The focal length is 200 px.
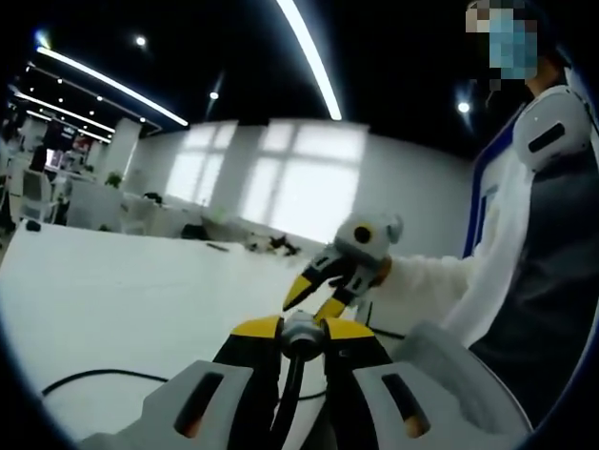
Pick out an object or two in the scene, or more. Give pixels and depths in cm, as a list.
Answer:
- gland [300, 330]: 8.9 cm

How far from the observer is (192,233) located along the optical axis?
155.1 cm

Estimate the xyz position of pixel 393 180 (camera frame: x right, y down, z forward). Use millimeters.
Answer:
(1238, -585, 2412)

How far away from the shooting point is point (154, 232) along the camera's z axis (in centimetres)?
227.0

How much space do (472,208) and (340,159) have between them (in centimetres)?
196.8

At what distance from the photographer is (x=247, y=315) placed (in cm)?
56.7

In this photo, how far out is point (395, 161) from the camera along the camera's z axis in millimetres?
2418

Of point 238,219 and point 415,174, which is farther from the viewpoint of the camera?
point 238,219

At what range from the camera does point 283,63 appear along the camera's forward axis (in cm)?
202.5

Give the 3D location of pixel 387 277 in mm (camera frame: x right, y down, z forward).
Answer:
(157, 94, 329)

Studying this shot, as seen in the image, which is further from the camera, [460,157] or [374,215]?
[460,157]

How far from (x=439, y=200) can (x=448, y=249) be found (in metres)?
0.65

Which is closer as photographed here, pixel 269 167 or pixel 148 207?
pixel 148 207

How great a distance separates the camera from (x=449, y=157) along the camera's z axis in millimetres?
2154

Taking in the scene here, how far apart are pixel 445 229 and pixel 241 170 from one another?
3.16 metres

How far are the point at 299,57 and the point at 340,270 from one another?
8.758 ft

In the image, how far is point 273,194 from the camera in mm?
2922

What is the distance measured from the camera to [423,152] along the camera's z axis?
229.3 cm
